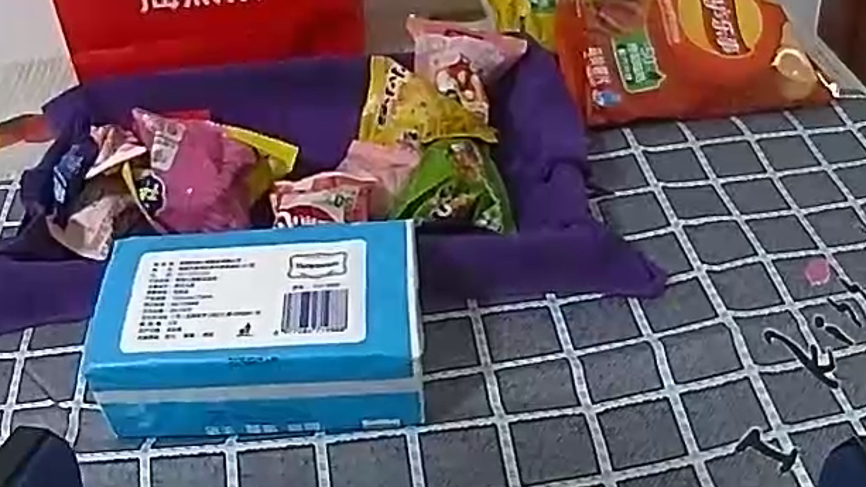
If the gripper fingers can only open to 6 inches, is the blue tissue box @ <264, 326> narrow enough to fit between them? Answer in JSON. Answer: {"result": true}
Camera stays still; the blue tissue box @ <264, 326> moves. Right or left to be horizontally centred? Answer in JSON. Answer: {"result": "right"}
